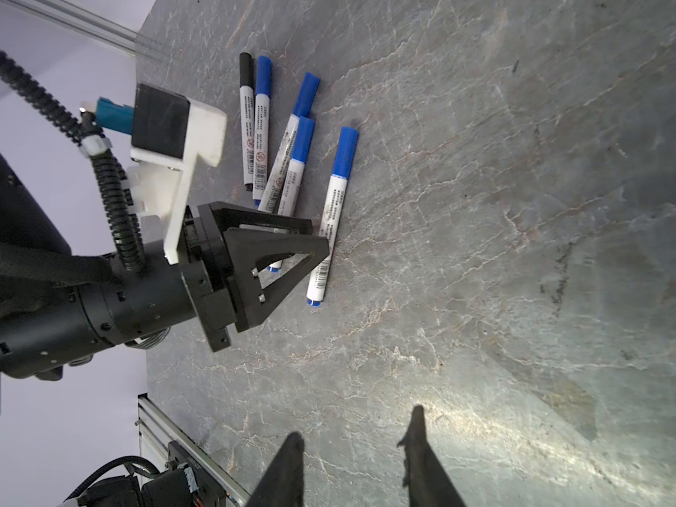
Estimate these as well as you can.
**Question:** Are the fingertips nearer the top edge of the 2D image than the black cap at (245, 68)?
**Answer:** no

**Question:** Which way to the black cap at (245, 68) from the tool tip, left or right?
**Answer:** left

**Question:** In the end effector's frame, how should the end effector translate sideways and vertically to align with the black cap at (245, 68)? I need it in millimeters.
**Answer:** left by 113; up by 117

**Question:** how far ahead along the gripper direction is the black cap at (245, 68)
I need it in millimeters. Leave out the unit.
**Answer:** 332

